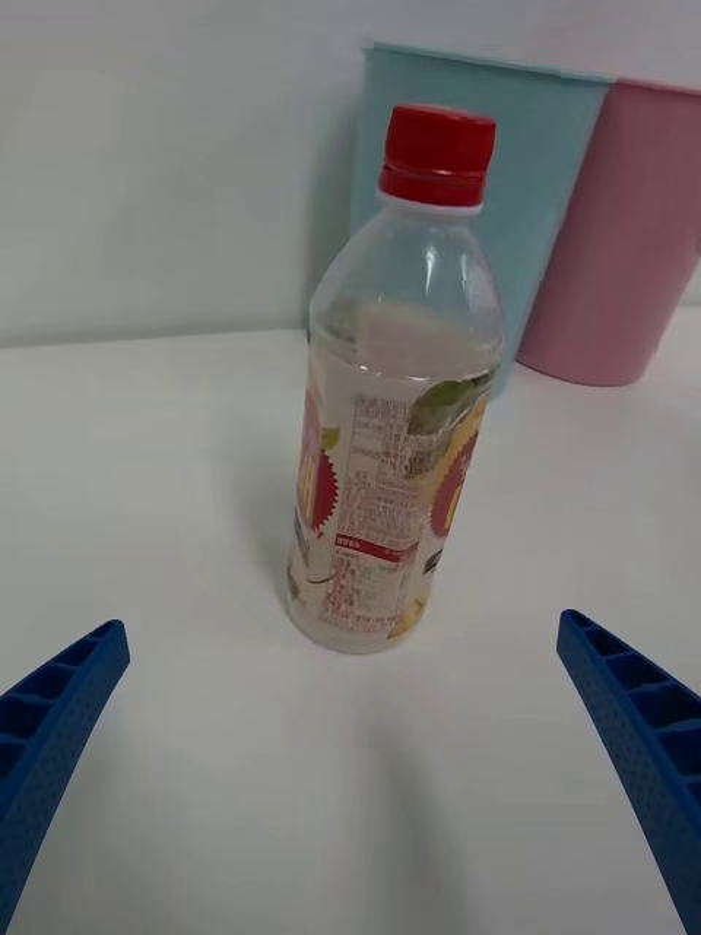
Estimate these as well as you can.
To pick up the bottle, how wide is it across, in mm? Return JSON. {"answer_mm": 63}
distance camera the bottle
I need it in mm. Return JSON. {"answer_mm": 186}
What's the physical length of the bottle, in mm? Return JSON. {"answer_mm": 202}
